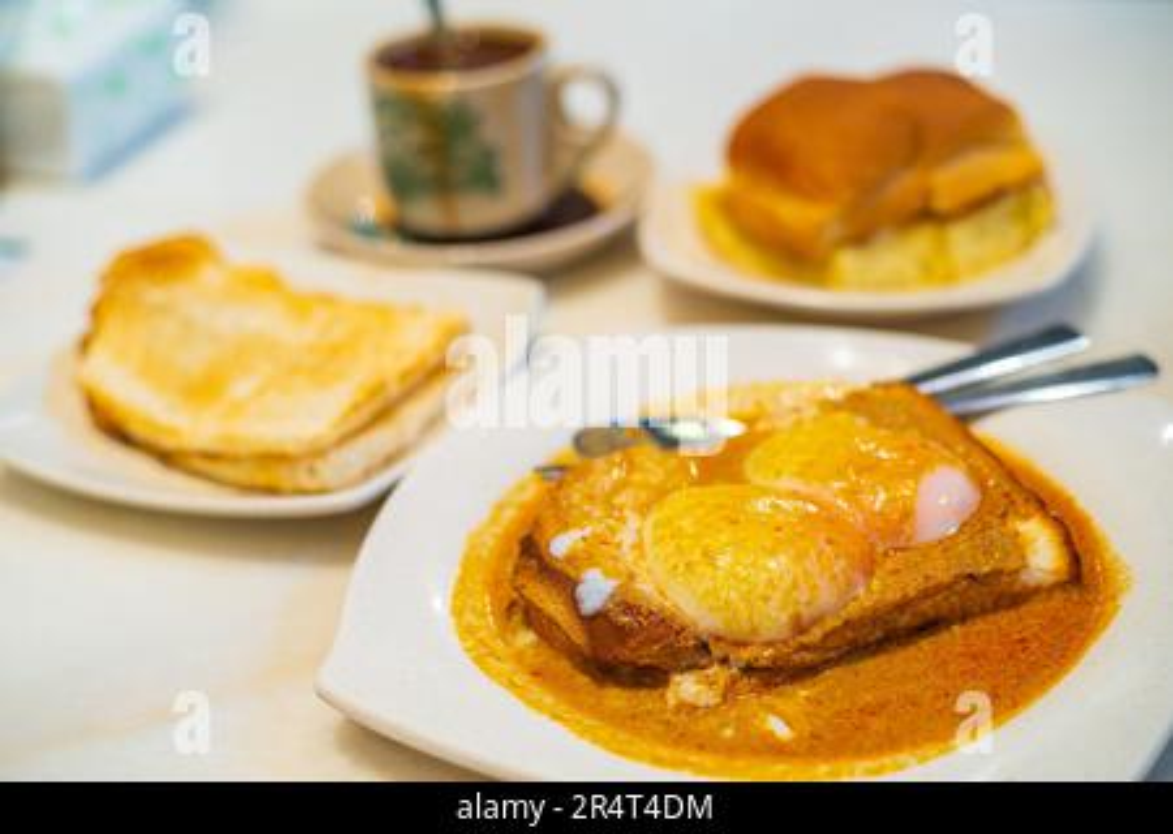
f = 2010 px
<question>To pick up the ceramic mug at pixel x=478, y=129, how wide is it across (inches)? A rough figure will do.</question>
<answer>The real width of the ceramic mug at pixel x=478, y=129 is roughly 3 in.</answer>
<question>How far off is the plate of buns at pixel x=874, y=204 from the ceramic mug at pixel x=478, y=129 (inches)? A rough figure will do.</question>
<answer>A straight line from the ceramic mug at pixel x=478, y=129 to the plate of buns at pixel x=874, y=204 would be 6 in long.</answer>
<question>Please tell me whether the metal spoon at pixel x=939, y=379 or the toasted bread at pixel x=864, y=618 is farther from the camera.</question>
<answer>Of the metal spoon at pixel x=939, y=379 and the toasted bread at pixel x=864, y=618, the more distant from the viewpoint is the metal spoon.</answer>
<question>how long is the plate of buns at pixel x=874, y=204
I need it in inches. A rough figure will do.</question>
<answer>The actual length of the plate of buns at pixel x=874, y=204 is close to 6 in.</answer>
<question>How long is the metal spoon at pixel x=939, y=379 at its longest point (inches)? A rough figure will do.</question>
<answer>In real life, the metal spoon at pixel x=939, y=379 is about 7 in long.</answer>
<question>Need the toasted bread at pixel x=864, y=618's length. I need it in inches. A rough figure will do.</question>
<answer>The longest visible dimension of the toasted bread at pixel x=864, y=618 is 6 in.</answer>
